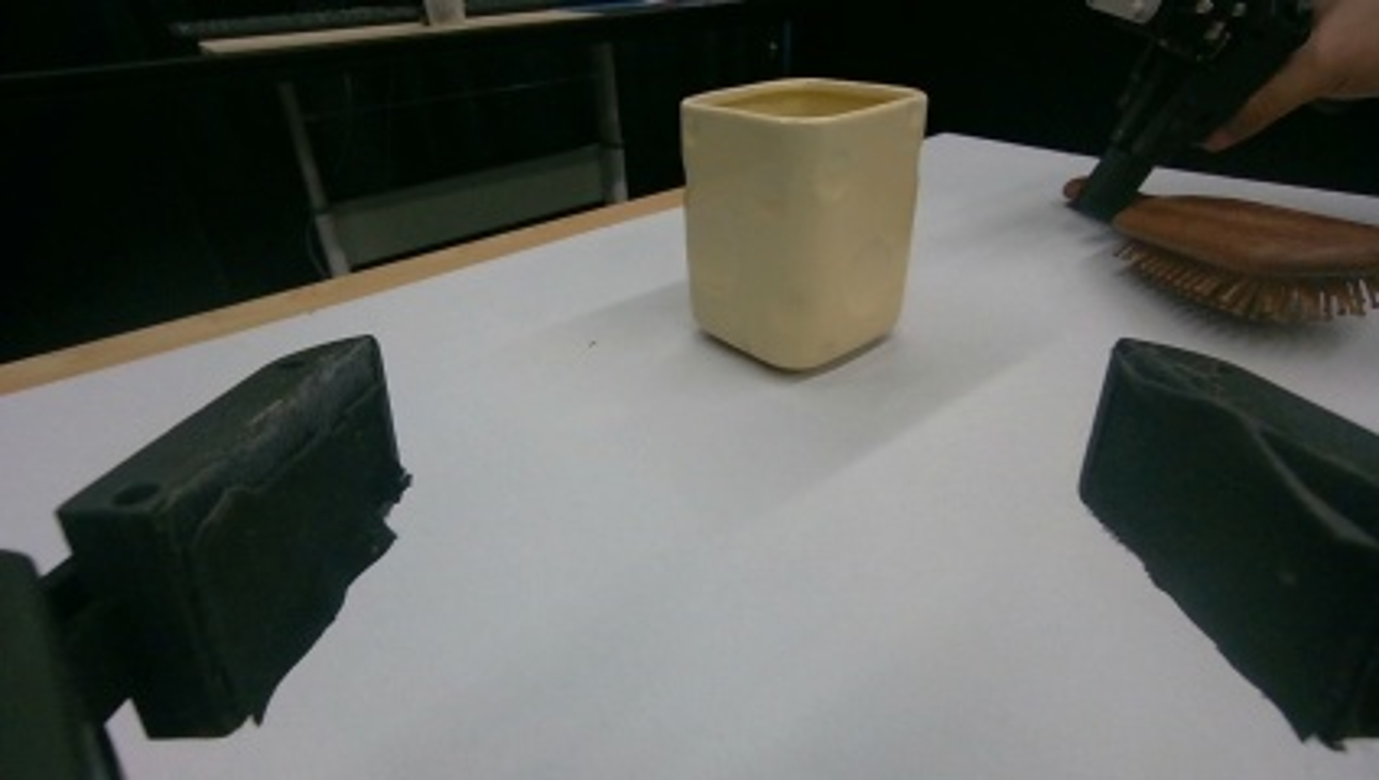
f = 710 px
Question: If you use the brown wooden hairbrush as a reference, is the cream square cup on the left or the right in the photo?
Answer: left

Question: Is the width of the cream square cup shorter than 5 cm?
Answer: No

